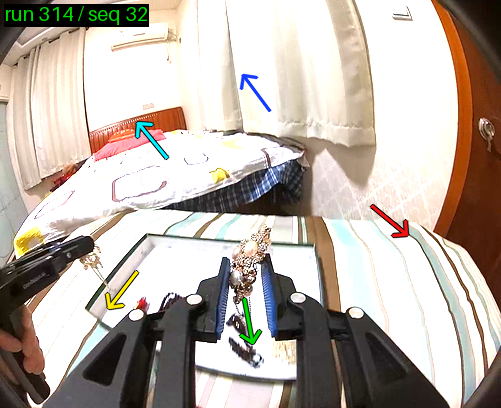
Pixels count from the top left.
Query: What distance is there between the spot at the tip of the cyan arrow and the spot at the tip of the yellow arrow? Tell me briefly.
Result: About 263.1 centimeters.
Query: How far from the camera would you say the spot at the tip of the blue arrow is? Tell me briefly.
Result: That's 93.5 centimeters.
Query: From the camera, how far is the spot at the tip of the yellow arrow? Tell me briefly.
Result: Maybe 23.6 centimeters.
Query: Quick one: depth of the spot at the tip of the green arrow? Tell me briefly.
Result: That's 19.8 centimeters.
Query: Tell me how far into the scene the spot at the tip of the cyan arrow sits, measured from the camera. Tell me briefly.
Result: 210.1 centimeters, roughly.
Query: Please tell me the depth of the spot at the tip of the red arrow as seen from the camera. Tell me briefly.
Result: 33.0 centimeters or so.
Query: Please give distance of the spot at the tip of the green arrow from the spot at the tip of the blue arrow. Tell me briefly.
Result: They're about 124.0 centimeters apart.
